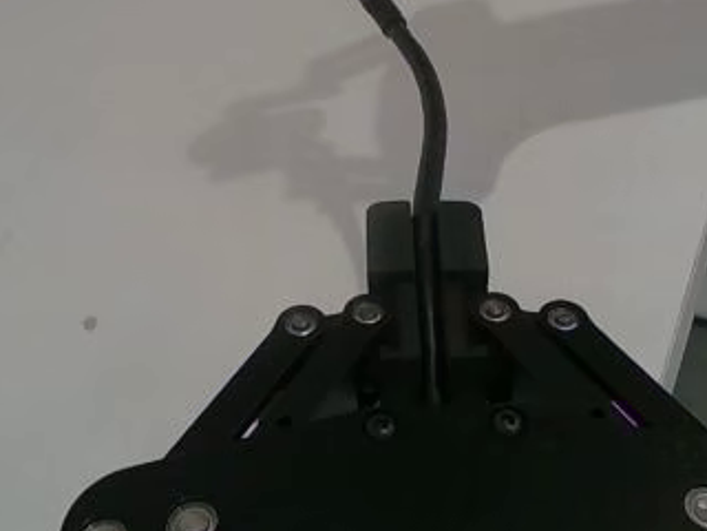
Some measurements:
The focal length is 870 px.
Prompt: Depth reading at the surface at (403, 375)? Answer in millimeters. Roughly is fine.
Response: 154

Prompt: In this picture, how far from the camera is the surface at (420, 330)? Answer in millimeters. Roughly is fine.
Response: 156

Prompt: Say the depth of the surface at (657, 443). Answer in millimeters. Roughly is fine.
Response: 118

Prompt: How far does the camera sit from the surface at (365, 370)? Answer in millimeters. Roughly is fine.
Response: 154

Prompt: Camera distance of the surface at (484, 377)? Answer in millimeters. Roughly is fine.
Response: 154

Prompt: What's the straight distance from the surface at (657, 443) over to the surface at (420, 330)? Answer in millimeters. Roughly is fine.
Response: 49

